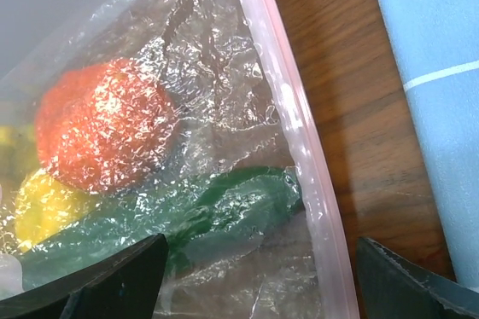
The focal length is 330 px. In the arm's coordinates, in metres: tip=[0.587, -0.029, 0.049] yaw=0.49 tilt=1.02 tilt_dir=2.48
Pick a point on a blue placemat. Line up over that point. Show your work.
Blue placemat: pixel (442, 25)
Where the gripper would land: (281, 241)
Error right in the image ≈ 0.073 m
Error up in the image ≈ 0.089 m
Image right, in the arm's axes = (cos(yaw), sin(yaw)) = (cos(0.49), sin(0.49)) = (0.882, 0.471)
Image up, in the arm's axes = (-sin(yaw), cos(yaw)) = (-0.471, 0.882)
Move = error right × image right + error up × image up = 0.073 × (0.882, 0.471) + 0.089 × (-0.471, 0.882) = (0.022, 0.113) m
New position = tip + move = (0.587, -0.029) + (0.022, 0.113) = (0.609, 0.084) m
Length of the move = √(0.022² + 0.113²) = 0.115 m
Lined up before the move (within 0.02 m)? 0.115 ≥ 0.02, so no
